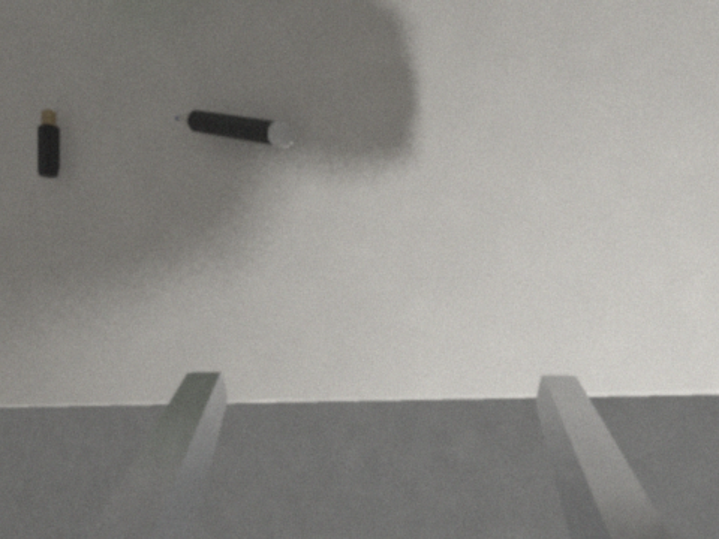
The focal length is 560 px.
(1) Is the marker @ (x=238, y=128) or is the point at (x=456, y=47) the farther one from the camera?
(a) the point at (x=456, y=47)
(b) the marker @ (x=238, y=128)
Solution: (b)
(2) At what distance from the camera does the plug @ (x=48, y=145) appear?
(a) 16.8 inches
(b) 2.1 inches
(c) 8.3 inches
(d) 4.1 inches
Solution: (a)
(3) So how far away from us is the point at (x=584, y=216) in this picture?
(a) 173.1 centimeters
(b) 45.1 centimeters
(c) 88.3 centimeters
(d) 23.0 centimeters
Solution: (d)
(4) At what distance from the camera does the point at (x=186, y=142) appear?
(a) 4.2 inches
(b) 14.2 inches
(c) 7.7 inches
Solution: (b)
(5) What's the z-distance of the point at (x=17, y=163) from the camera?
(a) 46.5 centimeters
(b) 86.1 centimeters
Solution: (a)
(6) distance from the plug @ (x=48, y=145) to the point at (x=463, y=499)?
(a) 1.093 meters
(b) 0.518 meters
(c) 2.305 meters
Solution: (a)
